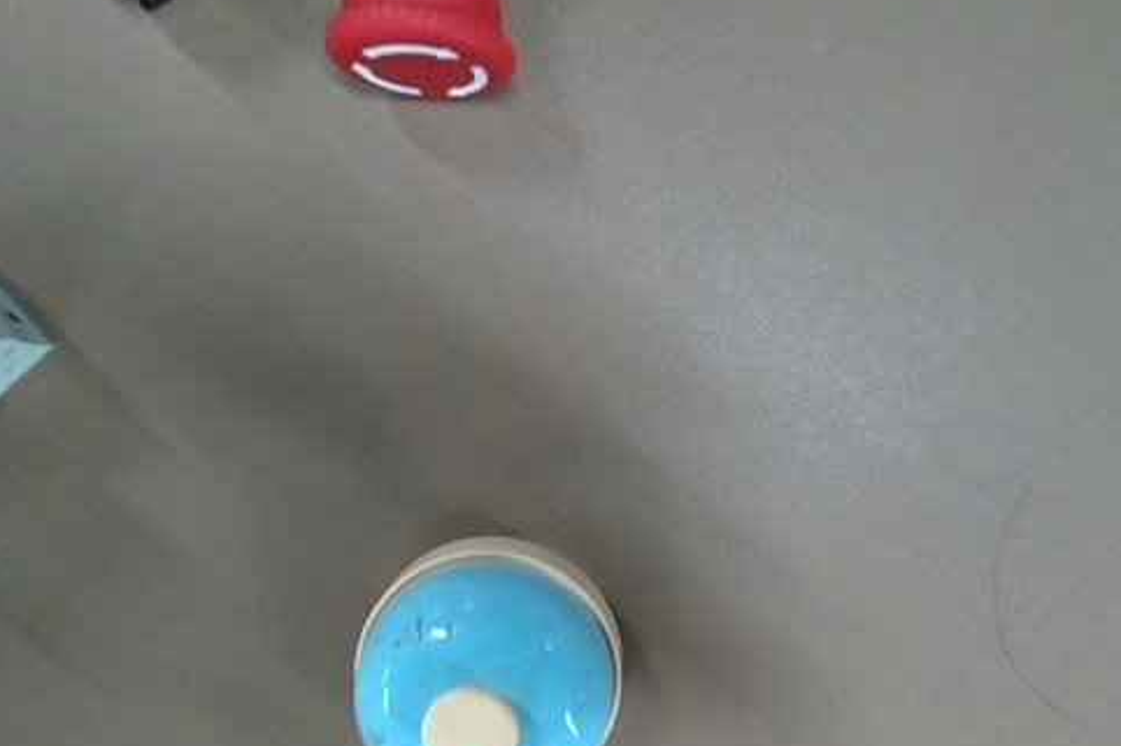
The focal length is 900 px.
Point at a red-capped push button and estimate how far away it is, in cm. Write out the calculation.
Pixel: (415, 31)
Opposite edges: (326, 32), (503, 32)
Apparent span = 503 - 326 = 177 px
Actual span ≈ 3.4 cm
Distance from the camera = focal length × actual span / apparent span = 900 × 3.4 / 177 = 17.3 cm
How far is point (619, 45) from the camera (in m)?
0.20
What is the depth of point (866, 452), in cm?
21.8
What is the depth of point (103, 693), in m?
0.22
